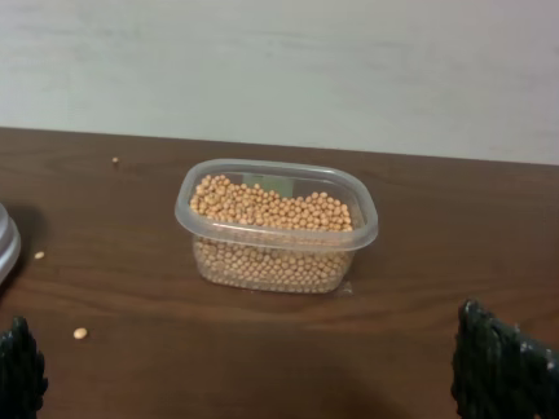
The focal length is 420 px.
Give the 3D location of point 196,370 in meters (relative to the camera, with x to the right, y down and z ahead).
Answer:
(-0.057, 0.109, 0.279)

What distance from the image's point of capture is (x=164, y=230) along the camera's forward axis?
1.343 ft

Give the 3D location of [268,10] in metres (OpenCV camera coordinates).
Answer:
(-0.015, -0.250, 0.527)

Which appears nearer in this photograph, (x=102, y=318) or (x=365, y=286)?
(x=102, y=318)

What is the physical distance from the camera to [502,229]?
1.615ft

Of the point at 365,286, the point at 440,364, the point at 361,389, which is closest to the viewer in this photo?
the point at 361,389

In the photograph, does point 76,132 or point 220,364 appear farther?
point 76,132

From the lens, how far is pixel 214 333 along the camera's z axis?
309 mm

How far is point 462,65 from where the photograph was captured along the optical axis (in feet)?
1.914

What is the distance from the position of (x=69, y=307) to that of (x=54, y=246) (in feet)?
0.278

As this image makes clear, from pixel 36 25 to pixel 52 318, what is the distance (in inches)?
16.17

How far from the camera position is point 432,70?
1.916ft

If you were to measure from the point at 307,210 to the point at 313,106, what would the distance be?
26.3 centimetres

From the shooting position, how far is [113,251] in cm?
37.2

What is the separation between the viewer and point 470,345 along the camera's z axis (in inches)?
3.50

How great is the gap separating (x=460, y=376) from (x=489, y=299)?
0.328m

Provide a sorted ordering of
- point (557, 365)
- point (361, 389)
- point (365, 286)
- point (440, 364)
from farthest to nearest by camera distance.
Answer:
point (365, 286) → point (440, 364) → point (361, 389) → point (557, 365)

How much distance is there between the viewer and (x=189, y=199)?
0.331 meters

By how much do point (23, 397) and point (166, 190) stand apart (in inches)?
15.89

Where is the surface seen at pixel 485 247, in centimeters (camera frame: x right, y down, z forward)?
(21.2, 3.9, 45.6)

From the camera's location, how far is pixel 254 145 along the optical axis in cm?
61.3

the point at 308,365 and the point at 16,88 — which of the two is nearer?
the point at 308,365

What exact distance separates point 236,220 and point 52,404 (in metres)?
0.179
